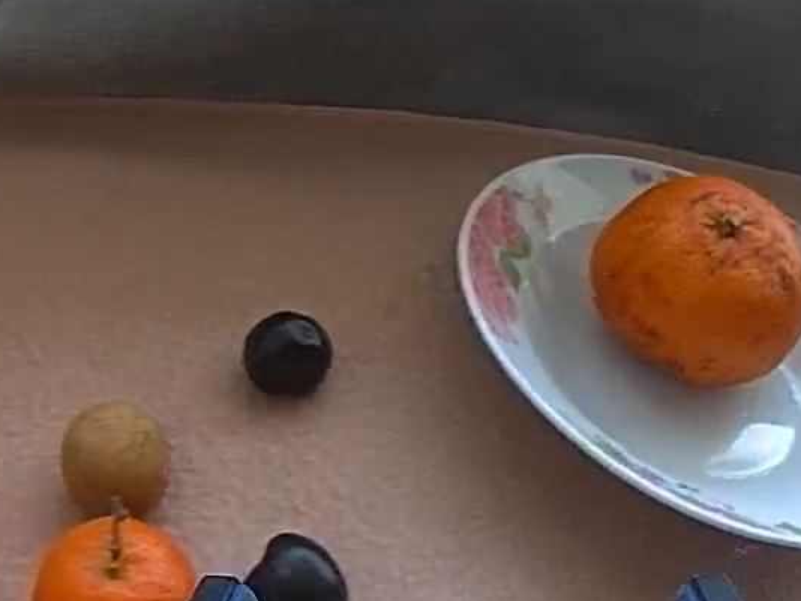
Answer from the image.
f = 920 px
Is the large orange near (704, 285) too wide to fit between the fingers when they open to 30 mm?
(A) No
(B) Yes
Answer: (B) Yes
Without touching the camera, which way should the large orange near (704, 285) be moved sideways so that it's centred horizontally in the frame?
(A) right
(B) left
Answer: (B) left
